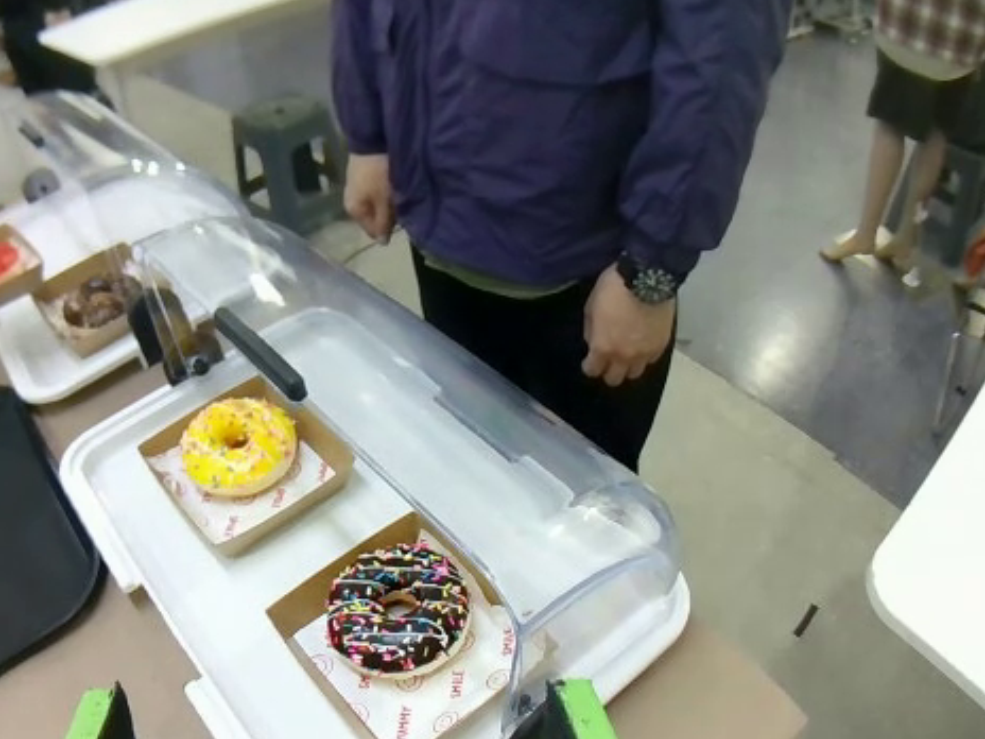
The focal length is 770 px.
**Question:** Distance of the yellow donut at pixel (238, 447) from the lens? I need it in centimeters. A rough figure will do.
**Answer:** 63 cm

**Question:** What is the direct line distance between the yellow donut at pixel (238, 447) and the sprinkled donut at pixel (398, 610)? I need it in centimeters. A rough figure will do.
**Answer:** 22 cm

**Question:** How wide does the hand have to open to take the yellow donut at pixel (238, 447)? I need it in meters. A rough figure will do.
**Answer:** 0.09 m

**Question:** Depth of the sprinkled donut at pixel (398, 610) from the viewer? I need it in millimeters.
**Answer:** 485 mm

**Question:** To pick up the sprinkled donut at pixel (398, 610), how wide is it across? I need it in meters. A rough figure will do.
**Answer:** 0.09 m

